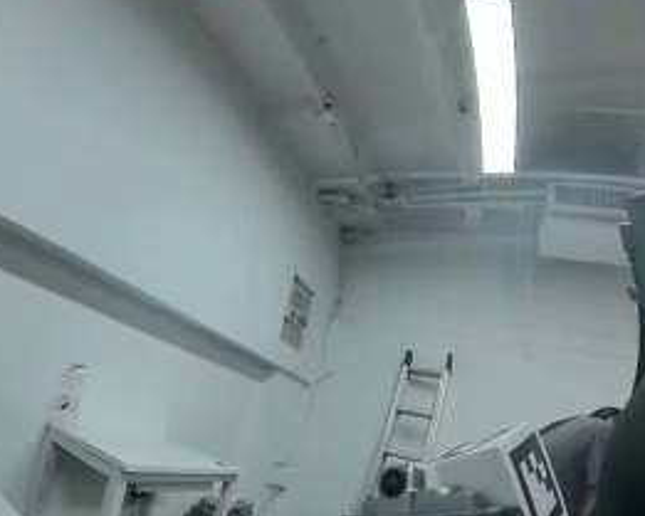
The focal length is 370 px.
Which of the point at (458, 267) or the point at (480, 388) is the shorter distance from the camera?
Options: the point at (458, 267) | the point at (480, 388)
the point at (480, 388)
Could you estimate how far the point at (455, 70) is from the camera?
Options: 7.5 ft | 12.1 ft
7.5 ft
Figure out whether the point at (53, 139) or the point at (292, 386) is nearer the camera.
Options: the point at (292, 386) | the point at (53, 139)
the point at (53, 139)
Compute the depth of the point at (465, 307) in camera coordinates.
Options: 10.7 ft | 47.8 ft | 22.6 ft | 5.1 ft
10.7 ft
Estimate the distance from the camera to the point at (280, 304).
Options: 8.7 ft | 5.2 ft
8.7 ft
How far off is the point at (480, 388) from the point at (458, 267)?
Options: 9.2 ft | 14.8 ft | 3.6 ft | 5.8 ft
3.6 ft
